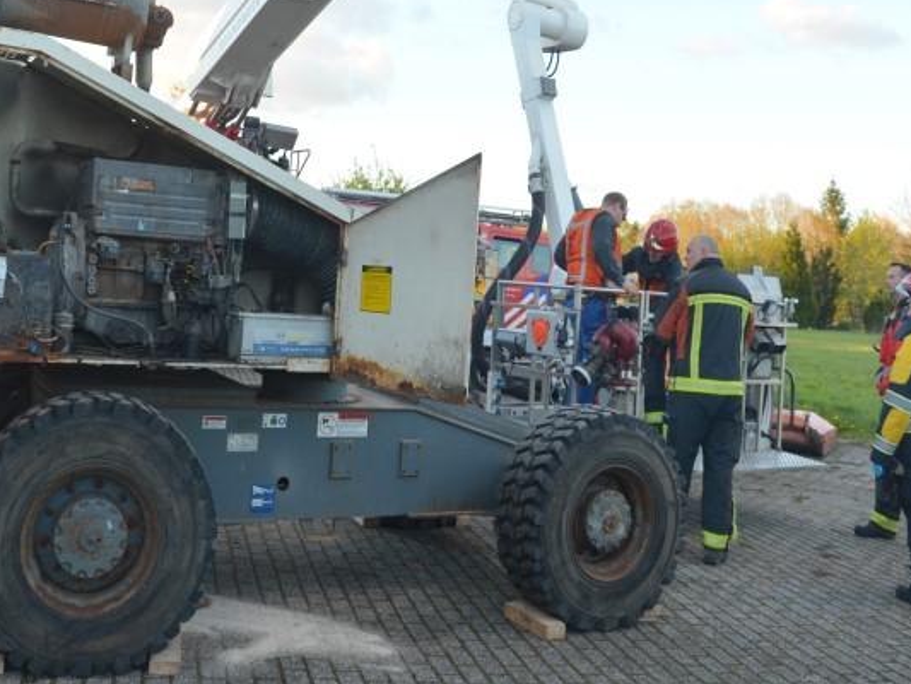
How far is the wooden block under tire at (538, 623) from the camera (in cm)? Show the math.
Opposite edges: (503, 606), (565, 638)
Real span ~ 33.9 cm
Span in the image = sqrt((565 - 503)**2 + (638 - 606)**2) = 70 px
Focal length ~ 1200 px
Depth = focal length * real span / span in the image = 1200 * 33.9 / 70 = 581.1 cm
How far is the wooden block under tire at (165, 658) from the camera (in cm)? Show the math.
Opposite edges: (177, 634), (177, 675)
Real span ~ 16.5 cm
Span in the image = 675 - 634 = 41 px
Depth = focal length * real span / span in the image = 1200 * 16.5 / 41 = 482.9 cm
